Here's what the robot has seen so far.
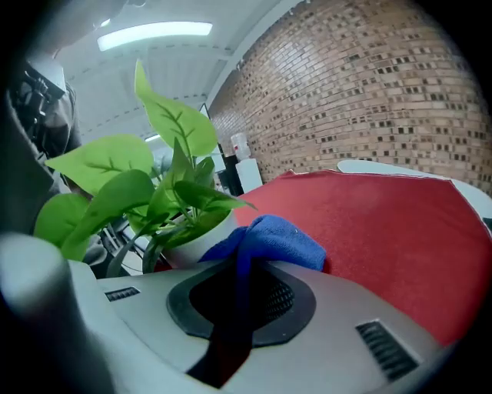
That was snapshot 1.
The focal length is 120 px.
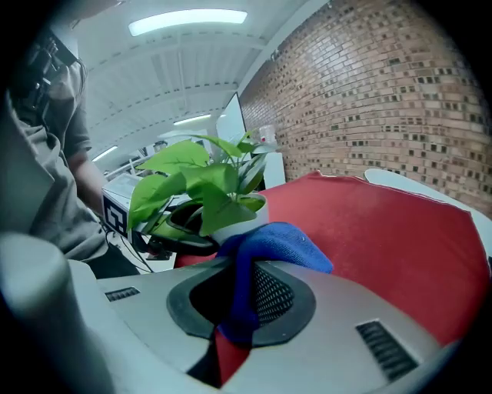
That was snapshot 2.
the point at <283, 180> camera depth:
256 cm
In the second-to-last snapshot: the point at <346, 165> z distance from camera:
81 cm
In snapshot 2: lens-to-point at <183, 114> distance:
465 cm
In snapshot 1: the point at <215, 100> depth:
294 cm
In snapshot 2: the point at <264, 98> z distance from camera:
229 cm
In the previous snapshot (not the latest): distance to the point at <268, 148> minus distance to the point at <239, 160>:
-47 cm
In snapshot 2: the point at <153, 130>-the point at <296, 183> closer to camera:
the point at <296, 183>
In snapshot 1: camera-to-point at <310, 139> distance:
142 cm
